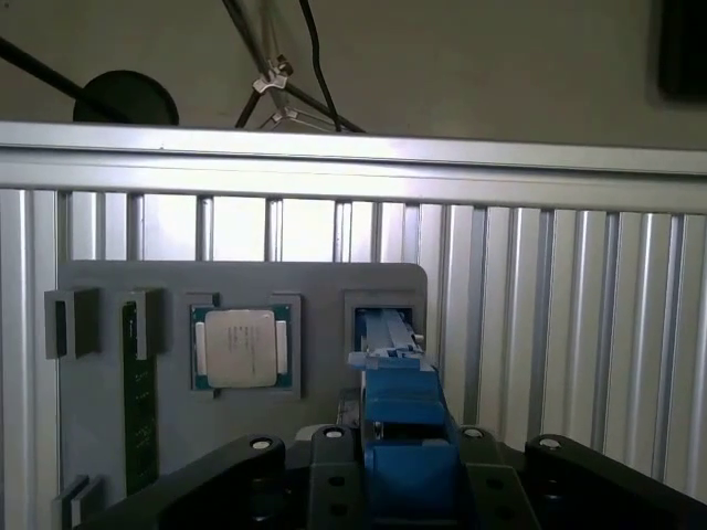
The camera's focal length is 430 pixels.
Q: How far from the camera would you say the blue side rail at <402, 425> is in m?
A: 0.11 m
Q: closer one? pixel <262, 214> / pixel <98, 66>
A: pixel <262, 214>
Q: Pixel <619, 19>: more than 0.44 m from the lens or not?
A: yes
